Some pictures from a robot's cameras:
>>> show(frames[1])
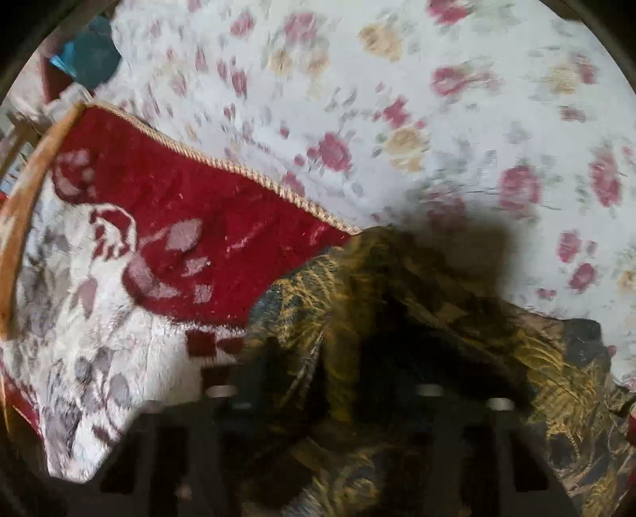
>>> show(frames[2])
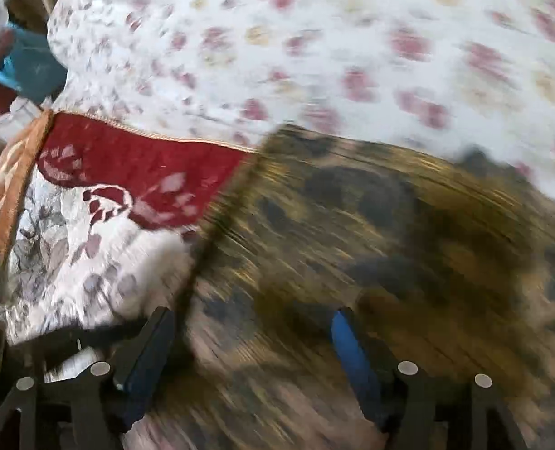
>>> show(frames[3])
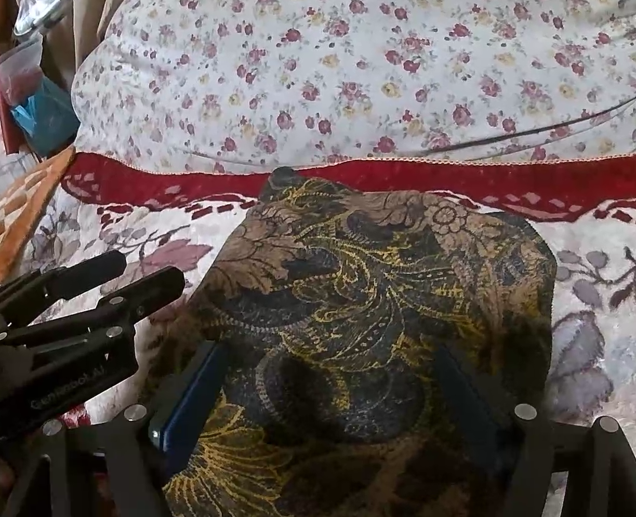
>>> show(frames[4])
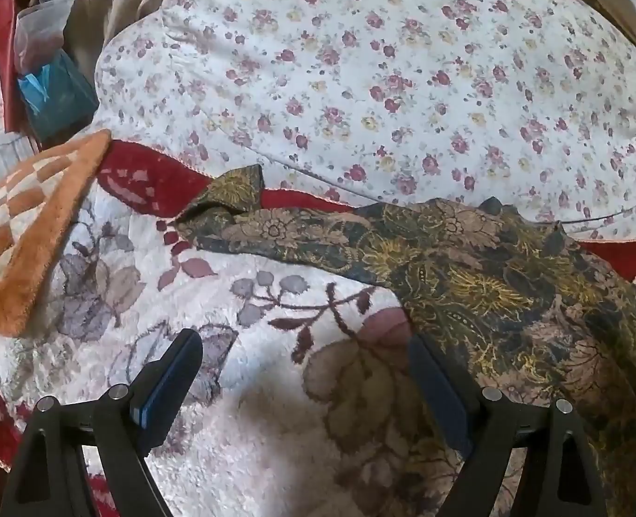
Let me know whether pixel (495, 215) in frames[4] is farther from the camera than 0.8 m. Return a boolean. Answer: False
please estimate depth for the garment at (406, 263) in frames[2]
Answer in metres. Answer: Roughly 0.156 m from the viewpoint.
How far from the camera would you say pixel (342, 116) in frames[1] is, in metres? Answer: 0.130 m.
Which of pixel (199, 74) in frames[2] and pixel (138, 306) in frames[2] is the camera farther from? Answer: Pixel (199, 74) in frames[2] is further.
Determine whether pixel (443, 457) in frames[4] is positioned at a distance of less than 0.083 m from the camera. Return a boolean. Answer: False
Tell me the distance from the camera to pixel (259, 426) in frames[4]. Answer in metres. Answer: The depth is 0.171 m.
